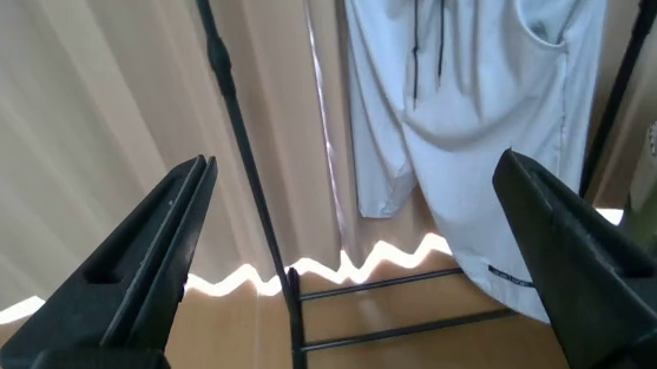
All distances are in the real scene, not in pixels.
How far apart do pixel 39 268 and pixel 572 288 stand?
136.9cm

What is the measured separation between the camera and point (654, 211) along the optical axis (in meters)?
0.793

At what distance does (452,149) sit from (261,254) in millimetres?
637

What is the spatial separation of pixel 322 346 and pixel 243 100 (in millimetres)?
658

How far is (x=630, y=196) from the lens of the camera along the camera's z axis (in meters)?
0.912

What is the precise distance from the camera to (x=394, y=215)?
40.17 inches

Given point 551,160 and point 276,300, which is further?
point 276,300

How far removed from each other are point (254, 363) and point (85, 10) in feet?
2.909

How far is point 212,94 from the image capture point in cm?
74.7

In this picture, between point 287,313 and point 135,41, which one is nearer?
point 135,41

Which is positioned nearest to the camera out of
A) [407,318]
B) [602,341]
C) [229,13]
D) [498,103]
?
[602,341]

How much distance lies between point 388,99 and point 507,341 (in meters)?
0.701

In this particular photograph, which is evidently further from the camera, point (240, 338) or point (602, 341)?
point (240, 338)

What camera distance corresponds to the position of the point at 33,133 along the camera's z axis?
79.8 cm

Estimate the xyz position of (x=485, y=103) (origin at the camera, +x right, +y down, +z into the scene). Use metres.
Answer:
(0.234, -0.122, 0.568)

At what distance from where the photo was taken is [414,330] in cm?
101.8

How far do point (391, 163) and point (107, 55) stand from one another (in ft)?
1.942

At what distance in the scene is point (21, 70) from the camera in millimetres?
715

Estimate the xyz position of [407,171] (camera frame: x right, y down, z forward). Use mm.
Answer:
(172, -29, 834)

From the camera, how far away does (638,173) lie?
86.8 cm

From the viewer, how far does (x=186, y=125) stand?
2.751ft

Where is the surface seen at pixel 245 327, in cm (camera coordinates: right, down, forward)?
(-23.9, 41.2, 109.6)

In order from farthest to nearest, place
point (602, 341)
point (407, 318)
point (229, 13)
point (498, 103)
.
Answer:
1. point (407, 318)
2. point (229, 13)
3. point (498, 103)
4. point (602, 341)
